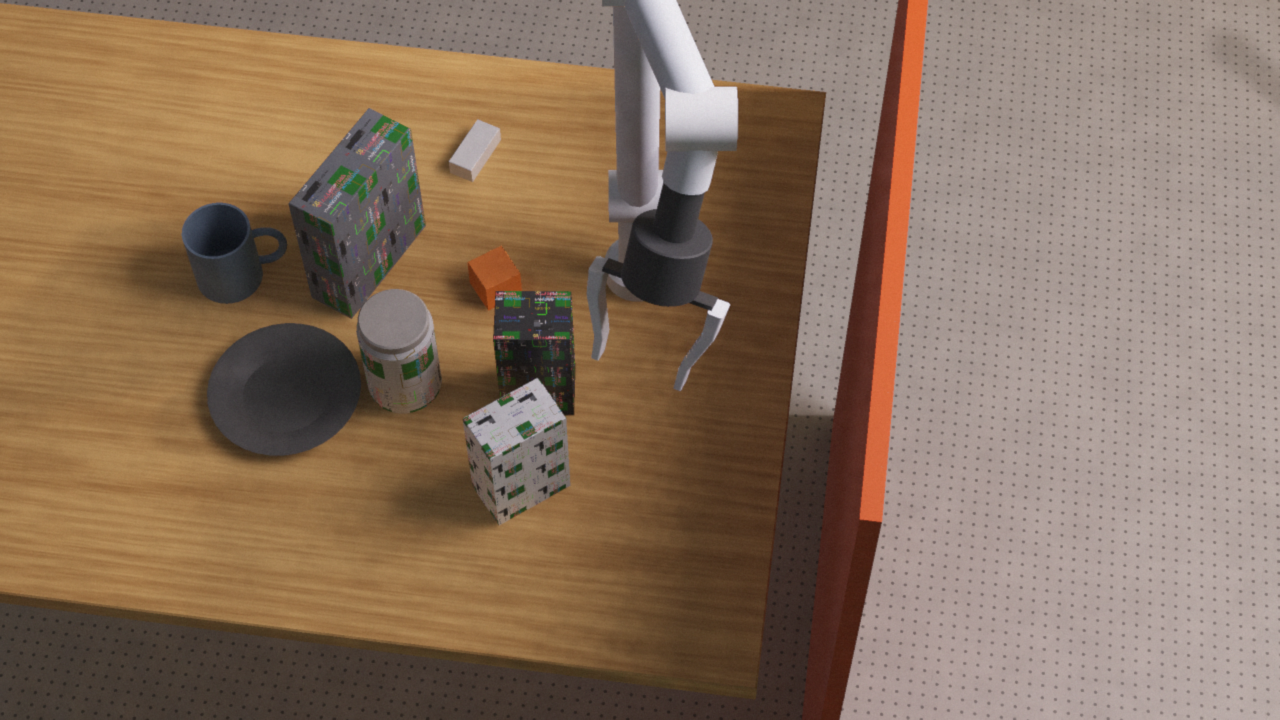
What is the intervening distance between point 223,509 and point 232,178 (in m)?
0.459

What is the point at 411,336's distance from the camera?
2.334 meters

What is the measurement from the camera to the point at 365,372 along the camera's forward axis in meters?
2.415

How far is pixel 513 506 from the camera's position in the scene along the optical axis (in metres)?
2.359

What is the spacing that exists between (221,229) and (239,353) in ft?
0.524

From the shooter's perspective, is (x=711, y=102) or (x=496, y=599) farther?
(x=496, y=599)

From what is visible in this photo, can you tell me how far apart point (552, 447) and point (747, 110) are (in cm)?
60.0

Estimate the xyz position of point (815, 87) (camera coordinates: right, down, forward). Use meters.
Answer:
(0.310, -0.481, 3.749)

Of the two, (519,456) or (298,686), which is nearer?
(519,456)

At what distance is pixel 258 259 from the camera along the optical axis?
8.270 ft

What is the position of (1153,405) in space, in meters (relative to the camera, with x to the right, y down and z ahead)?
(0.826, 0.073, 3.416)

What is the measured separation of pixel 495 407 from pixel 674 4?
20.85 inches

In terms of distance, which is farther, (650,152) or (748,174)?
(748,174)

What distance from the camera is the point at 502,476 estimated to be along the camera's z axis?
2.287 metres

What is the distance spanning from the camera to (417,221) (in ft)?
8.385

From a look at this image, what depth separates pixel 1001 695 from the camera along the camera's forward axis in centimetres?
316.0

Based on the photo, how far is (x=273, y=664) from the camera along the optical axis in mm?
3187
